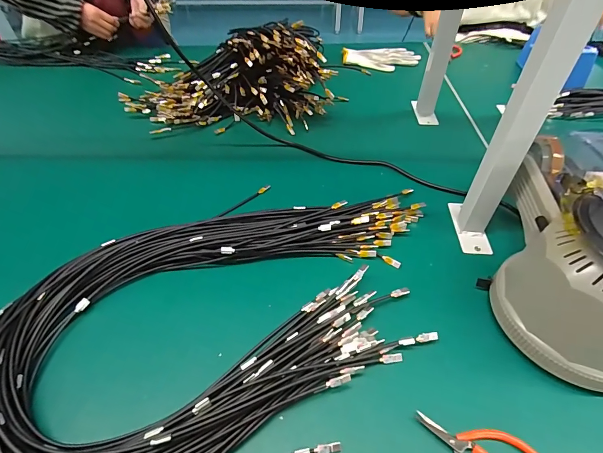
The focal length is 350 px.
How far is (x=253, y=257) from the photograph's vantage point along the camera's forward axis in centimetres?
44.8

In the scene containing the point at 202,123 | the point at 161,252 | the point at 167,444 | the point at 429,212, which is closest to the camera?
the point at 167,444

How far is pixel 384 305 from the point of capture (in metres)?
0.405

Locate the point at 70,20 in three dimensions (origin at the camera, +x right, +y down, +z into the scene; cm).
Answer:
(-62.5, -55.7, 93.6)

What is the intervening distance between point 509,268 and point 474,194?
0.348 ft

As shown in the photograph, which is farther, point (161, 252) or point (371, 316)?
point (161, 252)

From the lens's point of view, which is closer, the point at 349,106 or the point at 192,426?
the point at 192,426

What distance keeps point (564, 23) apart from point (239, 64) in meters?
0.599

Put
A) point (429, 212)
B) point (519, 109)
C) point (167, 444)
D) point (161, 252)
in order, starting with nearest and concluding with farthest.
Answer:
point (167, 444), point (519, 109), point (161, 252), point (429, 212)

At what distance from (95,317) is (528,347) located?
486 millimetres

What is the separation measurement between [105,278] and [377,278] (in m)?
0.341

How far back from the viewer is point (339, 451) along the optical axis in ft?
1.010

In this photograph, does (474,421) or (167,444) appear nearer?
(167,444)

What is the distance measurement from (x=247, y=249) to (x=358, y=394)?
0.212 meters

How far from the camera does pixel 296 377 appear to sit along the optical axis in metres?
0.343

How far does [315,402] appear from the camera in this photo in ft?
1.113

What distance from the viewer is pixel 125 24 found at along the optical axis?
1.030 metres

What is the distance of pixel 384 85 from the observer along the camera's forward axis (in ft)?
2.743

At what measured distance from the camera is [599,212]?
0.324 metres

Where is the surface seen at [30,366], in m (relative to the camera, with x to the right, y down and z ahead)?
(-0.284, 0.146, 0.362)

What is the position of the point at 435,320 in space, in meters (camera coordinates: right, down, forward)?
(0.152, 0.106, 0.393)

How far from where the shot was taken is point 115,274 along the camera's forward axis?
43.7 cm

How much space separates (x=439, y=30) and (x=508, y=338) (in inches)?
21.35
